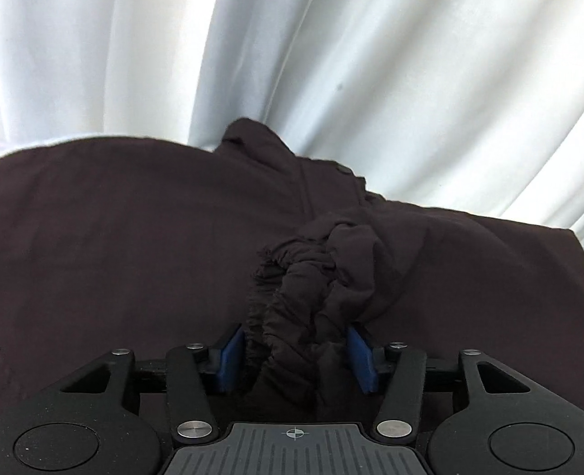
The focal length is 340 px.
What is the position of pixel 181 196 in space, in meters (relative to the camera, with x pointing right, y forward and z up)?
(-0.071, 0.207, 0.027)

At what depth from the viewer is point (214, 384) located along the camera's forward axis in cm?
9.1

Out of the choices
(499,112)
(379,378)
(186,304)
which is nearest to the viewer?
(379,378)

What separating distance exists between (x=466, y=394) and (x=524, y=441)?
0.022 metres

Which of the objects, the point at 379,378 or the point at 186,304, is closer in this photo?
the point at 379,378

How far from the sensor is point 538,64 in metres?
0.255

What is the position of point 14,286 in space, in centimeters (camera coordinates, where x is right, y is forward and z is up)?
(-13.7, 12.2, -2.3)

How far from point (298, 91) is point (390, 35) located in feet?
0.338

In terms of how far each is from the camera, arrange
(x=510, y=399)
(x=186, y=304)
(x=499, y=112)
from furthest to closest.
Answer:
(x=499, y=112) → (x=186, y=304) → (x=510, y=399)

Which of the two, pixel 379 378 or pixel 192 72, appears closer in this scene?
pixel 379 378

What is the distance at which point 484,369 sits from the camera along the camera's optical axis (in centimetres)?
7.9

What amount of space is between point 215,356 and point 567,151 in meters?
0.483

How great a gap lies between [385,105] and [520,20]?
0.180 metres

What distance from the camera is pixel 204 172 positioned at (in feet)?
0.748

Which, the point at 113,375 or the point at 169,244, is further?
the point at 169,244

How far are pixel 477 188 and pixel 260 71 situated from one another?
30.6 centimetres

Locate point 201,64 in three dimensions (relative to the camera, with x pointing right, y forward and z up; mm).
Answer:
(-81, 264, 154)

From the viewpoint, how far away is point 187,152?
0.234m

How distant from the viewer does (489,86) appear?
0.287 meters

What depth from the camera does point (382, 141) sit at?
0.344 meters

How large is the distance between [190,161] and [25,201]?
120 millimetres

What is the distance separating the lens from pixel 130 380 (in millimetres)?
77

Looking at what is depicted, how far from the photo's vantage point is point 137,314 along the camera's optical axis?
14.7cm
